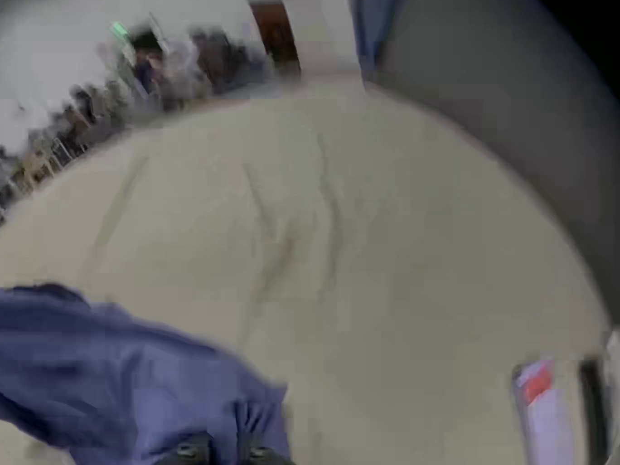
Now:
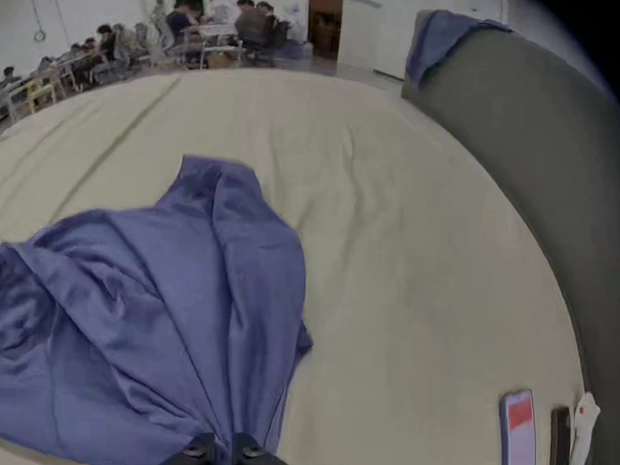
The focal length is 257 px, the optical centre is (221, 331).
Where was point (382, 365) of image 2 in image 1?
[383, 360]
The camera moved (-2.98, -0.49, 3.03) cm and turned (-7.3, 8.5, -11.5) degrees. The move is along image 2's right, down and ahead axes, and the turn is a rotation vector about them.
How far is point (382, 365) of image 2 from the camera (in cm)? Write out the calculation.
In image 1: (383, 360)
Lens distortion: too large to triangulate
Estimated depth ~ 19.1 cm
